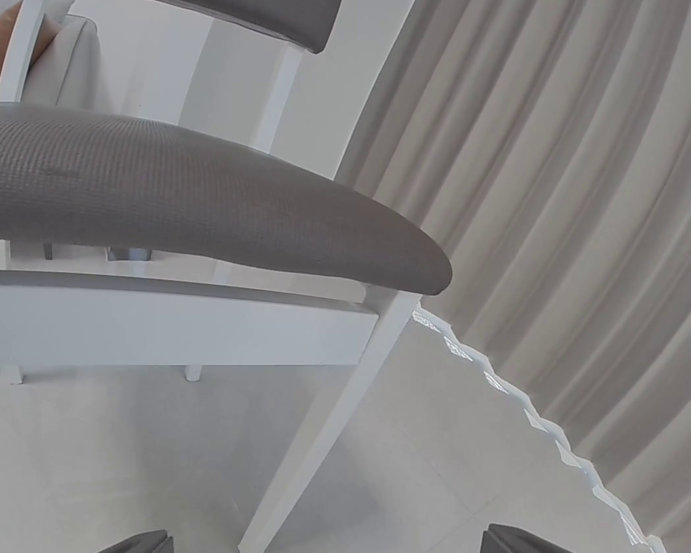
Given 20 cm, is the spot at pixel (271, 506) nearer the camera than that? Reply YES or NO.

NO

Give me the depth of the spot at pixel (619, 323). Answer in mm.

about 1002 mm

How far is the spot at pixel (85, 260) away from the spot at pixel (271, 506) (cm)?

about 93.2 cm

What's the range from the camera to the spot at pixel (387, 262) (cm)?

about 17.7 cm

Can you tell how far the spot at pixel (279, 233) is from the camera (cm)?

about 13.7 cm

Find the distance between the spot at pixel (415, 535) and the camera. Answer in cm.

about 48.8 cm

